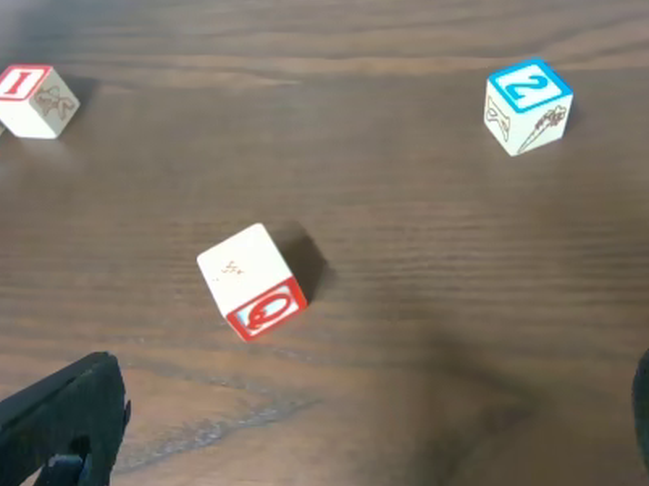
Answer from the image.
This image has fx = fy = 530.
I'm about to grab the block at (528, 102). How wide is it?
It's about 41 mm across.
